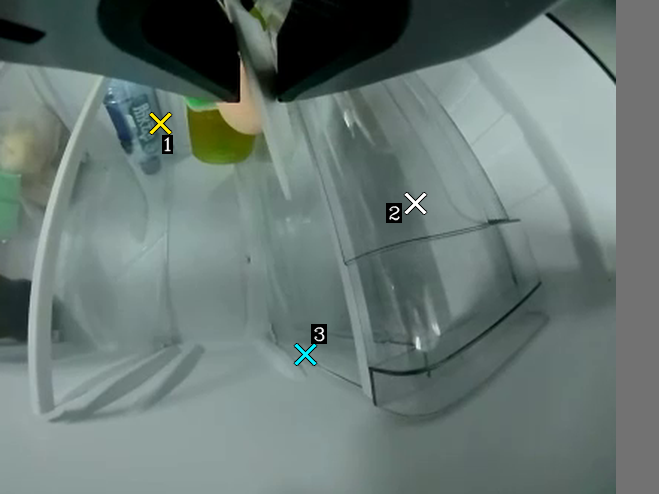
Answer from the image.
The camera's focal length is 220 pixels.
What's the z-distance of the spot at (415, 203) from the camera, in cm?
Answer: 12.7
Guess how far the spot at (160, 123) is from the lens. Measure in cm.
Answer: 28.8
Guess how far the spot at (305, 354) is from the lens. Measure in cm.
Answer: 21.0
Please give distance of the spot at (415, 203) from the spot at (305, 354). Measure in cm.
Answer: 16.1
